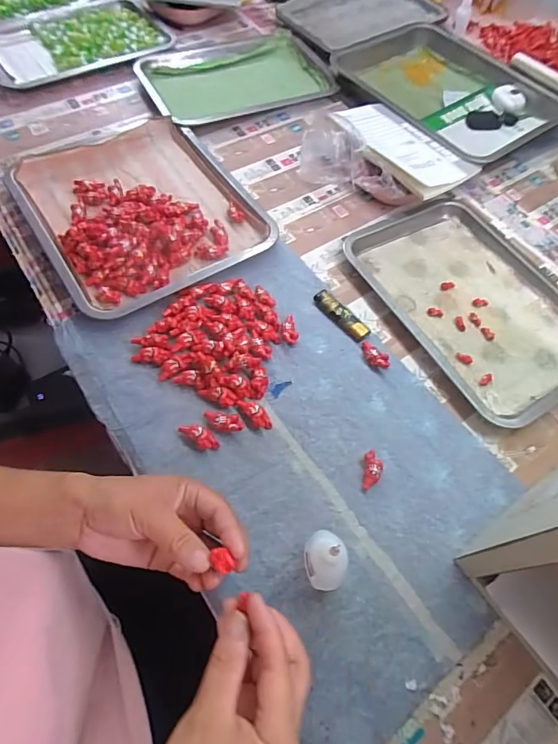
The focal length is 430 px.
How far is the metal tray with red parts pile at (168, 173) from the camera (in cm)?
57.0
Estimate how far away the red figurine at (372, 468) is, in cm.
42.5
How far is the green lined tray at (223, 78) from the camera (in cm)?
75.3
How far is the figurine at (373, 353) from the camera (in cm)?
48.8
